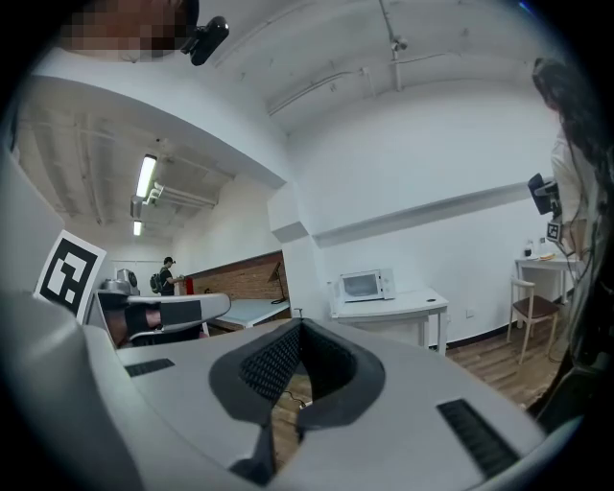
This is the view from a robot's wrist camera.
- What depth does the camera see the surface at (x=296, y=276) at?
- The distance from the camera to the surface at (x=296, y=276) is 1.619 metres.
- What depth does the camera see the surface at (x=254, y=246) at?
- The distance from the camera to the surface at (x=254, y=246) is 2.077 metres.
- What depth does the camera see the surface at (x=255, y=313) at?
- The distance from the camera to the surface at (x=255, y=313) is 1.403 metres.
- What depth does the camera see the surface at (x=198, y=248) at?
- The distance from the camera to the surface at (x=198, y=248) is 3.081 metres.
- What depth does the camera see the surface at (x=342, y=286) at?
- The distance from the camera to the surface at (x=342, y=286) is 1.208 metres.
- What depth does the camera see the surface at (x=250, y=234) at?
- The distance from the camera to the surface at (x=250, y=234) is 2.138 metres.
